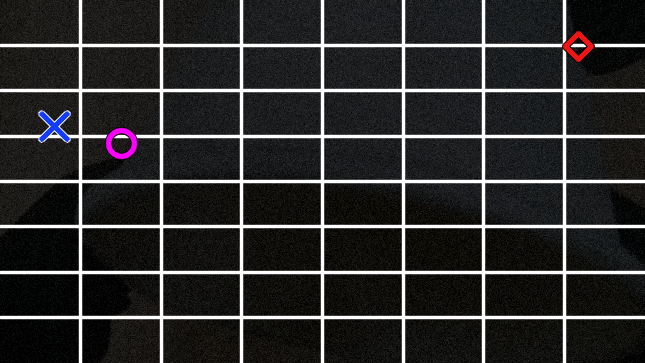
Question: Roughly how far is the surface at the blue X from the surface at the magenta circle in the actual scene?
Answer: 2.1 centimetres

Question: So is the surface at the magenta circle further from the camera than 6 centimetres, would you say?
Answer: Yes

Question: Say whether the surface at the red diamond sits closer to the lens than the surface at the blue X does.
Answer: Yes

